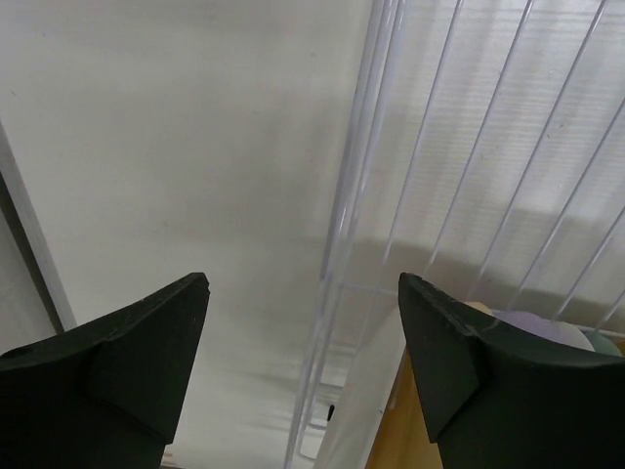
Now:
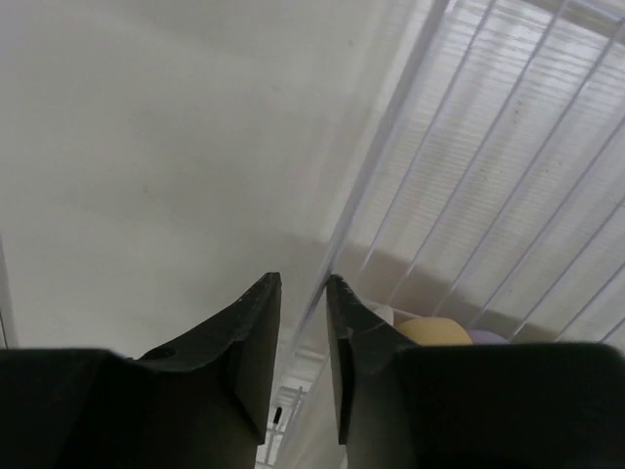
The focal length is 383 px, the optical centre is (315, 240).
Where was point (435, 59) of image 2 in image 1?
[417, 46]
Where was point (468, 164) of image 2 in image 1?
[473, 146]
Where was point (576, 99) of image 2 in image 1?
[581, 57]
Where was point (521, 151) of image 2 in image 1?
[530, 123]
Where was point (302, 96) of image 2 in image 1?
[293, 107]
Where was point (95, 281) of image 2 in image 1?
hidden
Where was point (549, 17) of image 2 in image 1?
out of view
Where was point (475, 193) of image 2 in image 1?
[487, 174]
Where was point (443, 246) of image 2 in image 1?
[464, 231]
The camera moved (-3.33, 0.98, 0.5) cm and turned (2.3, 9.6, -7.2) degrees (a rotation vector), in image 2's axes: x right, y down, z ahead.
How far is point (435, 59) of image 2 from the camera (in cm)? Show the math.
Match in image 1: (417, 46)
Lens distortion: small
With the camera's turn undone = (417, 46) rotated by (-2.3, -9.6, 7.2) degrees = (371, 81)
Disparity in x = 371 − 435 = -64 px
Pixels from centre = 371 − 315 = 56 px
Depth = (focal length × move right − pixels from centre × move ahead) / disparity = (383 × (-3.33) − 56 × 0.5) / (-64) = (-1275.39 − 28) / (-64) = -1303.39 / (-64) = 20.4 cm
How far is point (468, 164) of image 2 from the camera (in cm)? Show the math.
Match in image 1: (473, 146)
Lens distortion: small
With the camera's turn undone = (473, 146) rotated by (-2.3, -9.6, 7.2) degrees = (410, 182)
Disparity in x = 410 − 468 = -58 px
Pixels from centre = 410 − 315 = 95 px
Depth = (focal length × move right − pixels from centre × move ahead) / disparity = (383 × (-3.33) − 95 × 0.5) / (-58) = (-1275.39 − 47.5) / (-58) = -1322.89 / (-58) = 22.8 cm
